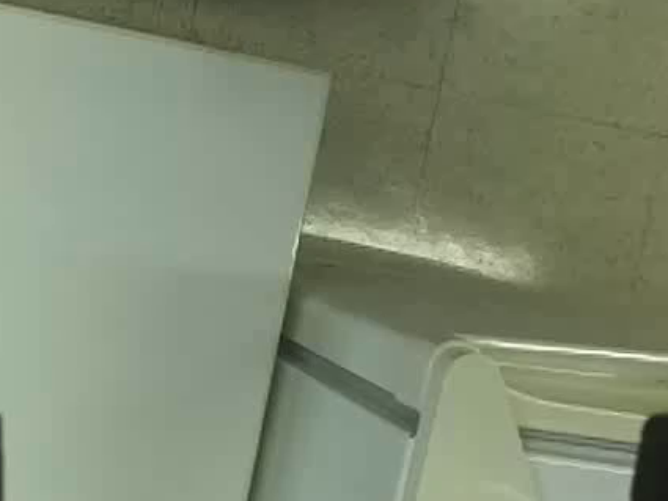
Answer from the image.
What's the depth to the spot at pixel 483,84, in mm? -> Around 1615 mm.
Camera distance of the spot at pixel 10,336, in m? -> About 0.563 m.
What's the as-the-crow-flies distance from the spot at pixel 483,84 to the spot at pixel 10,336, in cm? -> I get 113.9 cm.
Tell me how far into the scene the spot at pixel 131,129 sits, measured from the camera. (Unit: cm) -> The spot at pixel 131,129 sits about 57.4 cm away.
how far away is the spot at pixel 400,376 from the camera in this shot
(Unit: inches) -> Maybe 21.1 in.
